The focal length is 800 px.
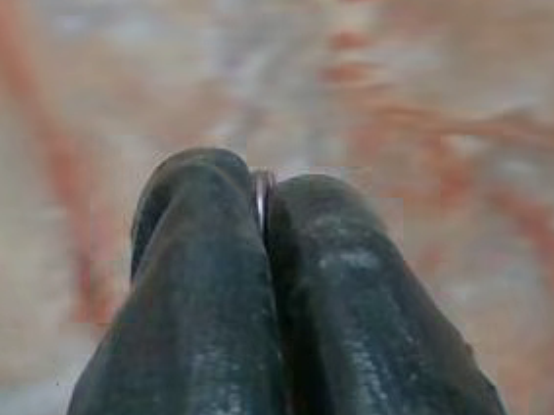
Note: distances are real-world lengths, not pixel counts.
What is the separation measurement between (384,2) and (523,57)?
10.6 cm

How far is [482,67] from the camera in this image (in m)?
0.46

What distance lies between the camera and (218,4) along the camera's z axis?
0.37m

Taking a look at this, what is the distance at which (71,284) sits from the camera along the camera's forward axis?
1.397 feet

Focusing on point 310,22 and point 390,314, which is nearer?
point 390,314

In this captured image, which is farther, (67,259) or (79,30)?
(67,259)

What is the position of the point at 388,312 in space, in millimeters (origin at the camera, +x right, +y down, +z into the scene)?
(9, 9, 66)

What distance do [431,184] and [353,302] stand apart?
441 mm

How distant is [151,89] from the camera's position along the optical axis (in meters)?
0.38

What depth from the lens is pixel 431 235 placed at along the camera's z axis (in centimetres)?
52.4

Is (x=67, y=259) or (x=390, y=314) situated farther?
(x=67, y=259)

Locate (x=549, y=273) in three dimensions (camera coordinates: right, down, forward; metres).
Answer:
(0.197, 0.048, 0.599)

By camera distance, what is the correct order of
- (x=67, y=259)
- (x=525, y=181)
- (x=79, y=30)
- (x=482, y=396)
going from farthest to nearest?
(x=525, y=181)
(x=67, y=259)
(x=79, y=30)
(x=482, y=396)

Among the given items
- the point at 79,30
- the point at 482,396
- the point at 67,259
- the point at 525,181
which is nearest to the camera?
the point at 482,396

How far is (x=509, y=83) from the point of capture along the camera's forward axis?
1.568ft

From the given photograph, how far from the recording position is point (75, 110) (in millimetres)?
371

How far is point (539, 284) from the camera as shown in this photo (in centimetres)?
60.1

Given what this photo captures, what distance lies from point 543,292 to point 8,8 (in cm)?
44.3

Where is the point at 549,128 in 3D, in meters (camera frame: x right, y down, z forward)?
(0.168, -0.050, 0.512)

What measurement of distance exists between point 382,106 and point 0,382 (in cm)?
26.7

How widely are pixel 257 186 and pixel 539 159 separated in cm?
46.7

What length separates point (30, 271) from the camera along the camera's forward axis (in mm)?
410

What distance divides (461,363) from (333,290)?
12 mm
